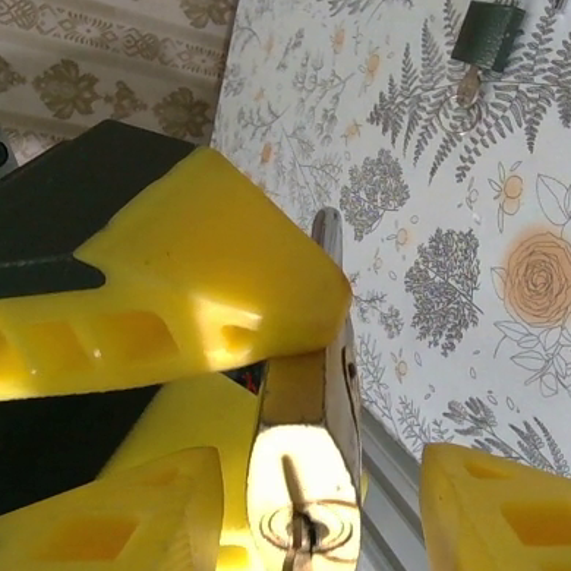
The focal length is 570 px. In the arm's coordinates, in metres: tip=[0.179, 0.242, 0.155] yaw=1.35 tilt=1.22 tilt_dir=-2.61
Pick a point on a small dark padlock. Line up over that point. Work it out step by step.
Small dark padlock: at (491, 27)
Where the gripper would land: (321, 472)
Offset right in the picture ≈ -0.060 m (measured in the arm's xy plane; from this camera angle, the point appears right of the landing spot)
Offset up in the picture ≈ 0.182 m
Picture right, in the arm's axes = (cos(yaw), sin(yaw)) = (cos(1.35), sin(1.35)) = (0.219, 0.976)
Picture up, in the arm's axes = (-sin(yaw), cos(yaw)) = (-0.976, 0.219)
Move = offset right · picture right + offset up · picture up = -0.060 · (0.219, 0.976) + 0.182 · (-0.976, 0.219) = (-0.191, -0.019) m
New position = tip + move = (0.179, 0.242) + (-0.191, -0.019) = (-0.012, 0.223) m
Length of the move = √((-0.191)² + (-0.019)²) = 0.192 m
Lined up to begin with (within 0.02 m)? 0.192 ≥ 0.02, so no
